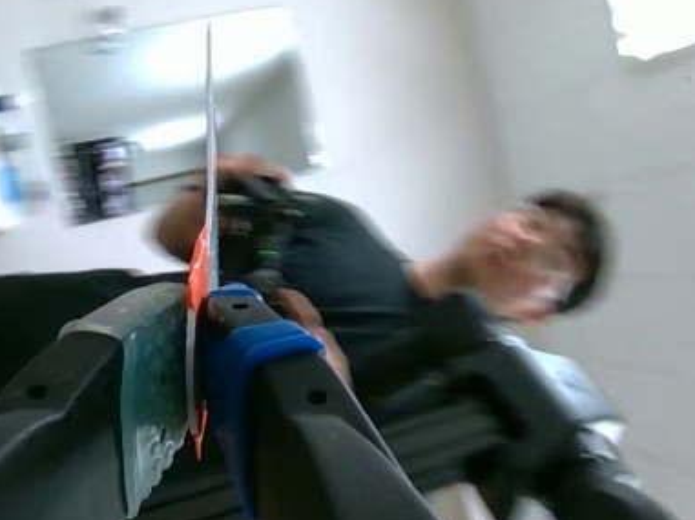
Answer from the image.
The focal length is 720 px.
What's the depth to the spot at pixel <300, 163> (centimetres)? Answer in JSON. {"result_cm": 254.5}
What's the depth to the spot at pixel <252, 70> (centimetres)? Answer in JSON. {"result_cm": 247.4}
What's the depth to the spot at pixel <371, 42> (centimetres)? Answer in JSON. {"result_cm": 252.1}
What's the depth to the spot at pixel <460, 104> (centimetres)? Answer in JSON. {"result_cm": 262.9}
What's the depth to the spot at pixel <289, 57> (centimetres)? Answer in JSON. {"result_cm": 250.0}
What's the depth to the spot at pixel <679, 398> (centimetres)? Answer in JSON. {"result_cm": 197.6}
